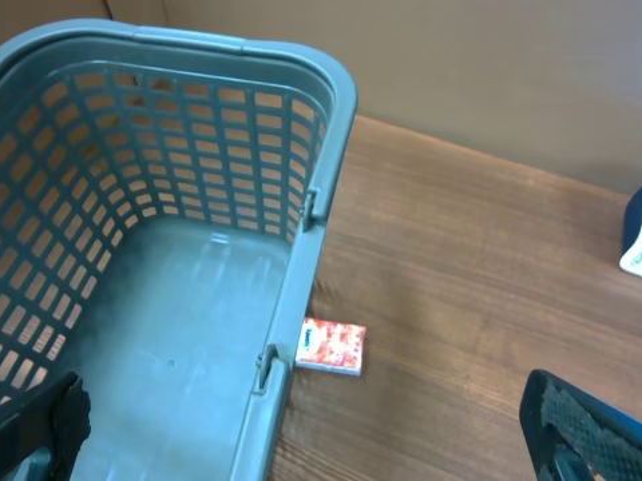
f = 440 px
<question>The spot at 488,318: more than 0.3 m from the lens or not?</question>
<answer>yep</answer>
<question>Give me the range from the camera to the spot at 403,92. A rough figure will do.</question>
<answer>68 cm</answer>
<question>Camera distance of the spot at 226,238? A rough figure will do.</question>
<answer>55 cm</answer>
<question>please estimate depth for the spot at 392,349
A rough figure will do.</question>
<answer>51 cm</answer>
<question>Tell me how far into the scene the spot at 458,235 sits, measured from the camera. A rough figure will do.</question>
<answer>60 cm</answer>
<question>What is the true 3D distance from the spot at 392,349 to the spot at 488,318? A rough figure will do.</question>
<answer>13 cm</answer>
